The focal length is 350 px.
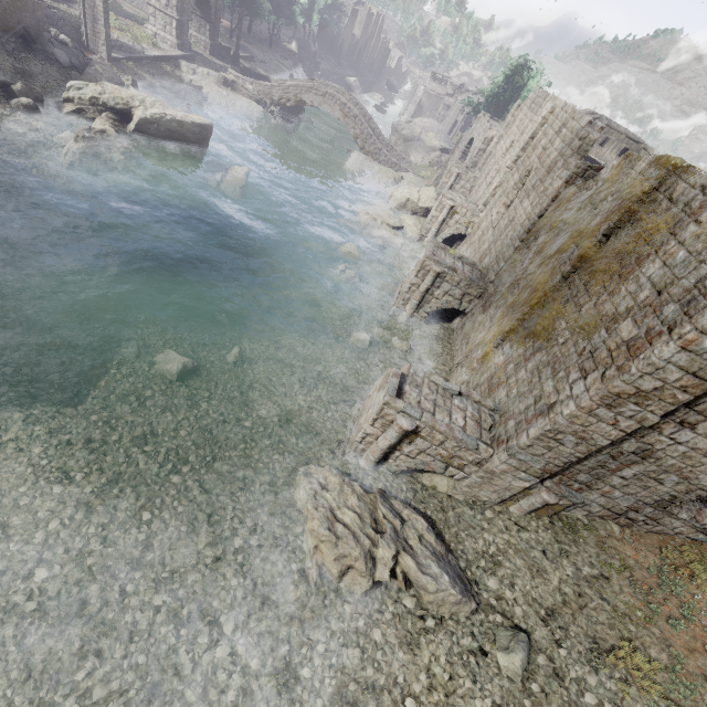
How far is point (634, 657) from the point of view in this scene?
7.86 m

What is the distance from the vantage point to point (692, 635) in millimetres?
8305

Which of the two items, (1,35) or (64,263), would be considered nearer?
(64,263)

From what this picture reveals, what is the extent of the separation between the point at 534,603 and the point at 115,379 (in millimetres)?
13210

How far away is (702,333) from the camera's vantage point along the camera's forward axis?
6047mm

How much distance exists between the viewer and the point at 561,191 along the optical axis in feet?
44.3

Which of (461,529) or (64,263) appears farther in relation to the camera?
(64,263)

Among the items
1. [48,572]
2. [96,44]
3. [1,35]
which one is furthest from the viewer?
[96,44]

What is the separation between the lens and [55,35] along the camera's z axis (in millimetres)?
21938

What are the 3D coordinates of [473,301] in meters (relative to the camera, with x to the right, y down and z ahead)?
(5.74, -2.51, 16.92)

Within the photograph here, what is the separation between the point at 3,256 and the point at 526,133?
91.5 feet

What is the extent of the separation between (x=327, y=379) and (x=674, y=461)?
10322 mm

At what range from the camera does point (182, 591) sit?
7.62m

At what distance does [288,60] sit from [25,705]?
253 feet

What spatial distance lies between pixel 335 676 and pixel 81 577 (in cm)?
562

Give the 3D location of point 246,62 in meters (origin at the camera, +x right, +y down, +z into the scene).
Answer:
(-13.04, -35.61, 43.25)

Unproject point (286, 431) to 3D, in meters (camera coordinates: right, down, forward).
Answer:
(-2.17, 2.53, 11.49)

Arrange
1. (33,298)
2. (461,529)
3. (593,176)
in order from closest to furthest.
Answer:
(461,529), (33,298), (593,176)

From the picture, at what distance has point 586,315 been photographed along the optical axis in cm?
920

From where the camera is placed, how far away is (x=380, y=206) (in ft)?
92.9

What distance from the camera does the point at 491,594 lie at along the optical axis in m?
8.80

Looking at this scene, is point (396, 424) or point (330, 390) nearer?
point (396, 424)

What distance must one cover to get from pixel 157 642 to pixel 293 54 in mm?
84820
